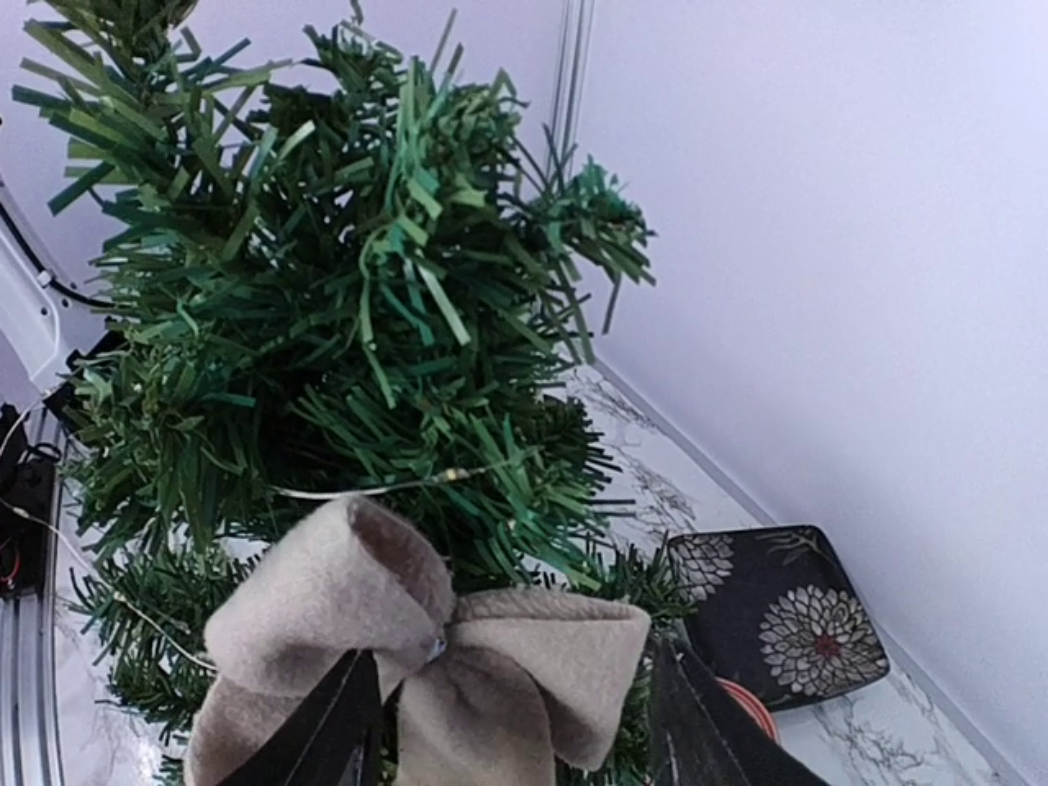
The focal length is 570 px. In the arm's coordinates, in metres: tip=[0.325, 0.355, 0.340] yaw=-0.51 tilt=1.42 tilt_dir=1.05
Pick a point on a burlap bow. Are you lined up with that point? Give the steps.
Burlap bow: at (526, 688)
Going straight down, the gripper lands at: (516, 675)
Error right in the picture: about 0.002 m
Error up in the picture: about -0.001 m
Picture right, in the arm's axes = (cos(yaw), sin(yaw)) = (cos(-0.51), sin(-0.51)) = (0.873, -0.488)
Picture up, in the arm's axes = (-sin(yaw), cos(yaw)) = (0.488, 0.873)
Move = error right * picture right + error up * picture up = 0.002 * (0.873, -0.488) + (-0.001) * (0.488, 0.873) = (0.001, -0.002) m
Goal = tip + move = (0.325, 0.355) + (0.001, -0.002) = (0.326, 0.353) m
Distance to move = sqrt(0.001^2 + (-0.002)^2) = 0.002 m
Lined up (within 0.02 m)? 0.002 < 0.02, so yes
